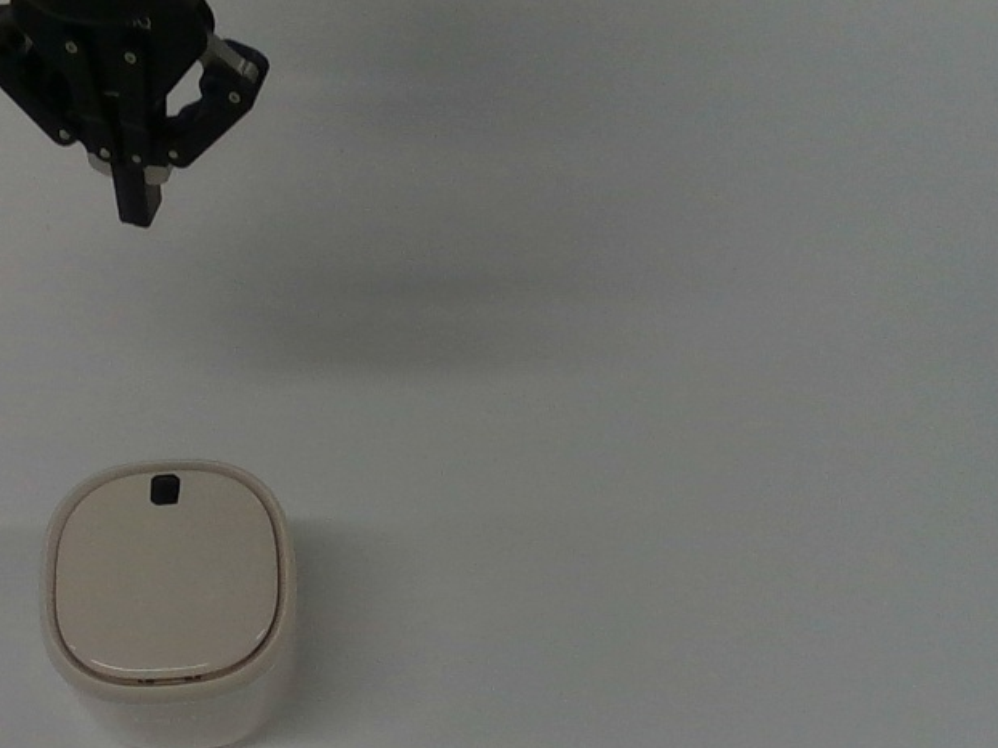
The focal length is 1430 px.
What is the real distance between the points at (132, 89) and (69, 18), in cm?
5.3
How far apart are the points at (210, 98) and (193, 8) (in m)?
0.039
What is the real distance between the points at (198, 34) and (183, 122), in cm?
4.6
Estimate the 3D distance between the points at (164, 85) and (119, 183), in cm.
6.6
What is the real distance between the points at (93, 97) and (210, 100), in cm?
5.1
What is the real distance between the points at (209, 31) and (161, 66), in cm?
2.5
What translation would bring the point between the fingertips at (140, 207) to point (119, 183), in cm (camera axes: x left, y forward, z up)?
0.5, -2.5, 0.6
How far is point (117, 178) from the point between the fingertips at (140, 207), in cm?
2.9
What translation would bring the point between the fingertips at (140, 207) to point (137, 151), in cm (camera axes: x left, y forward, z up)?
-0.6, -4.5, 1.6
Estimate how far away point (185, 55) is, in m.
0.583
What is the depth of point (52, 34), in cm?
58.9
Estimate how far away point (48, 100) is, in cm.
62.1
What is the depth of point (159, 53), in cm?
58.4
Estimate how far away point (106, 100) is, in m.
0.615
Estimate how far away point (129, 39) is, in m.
0.581
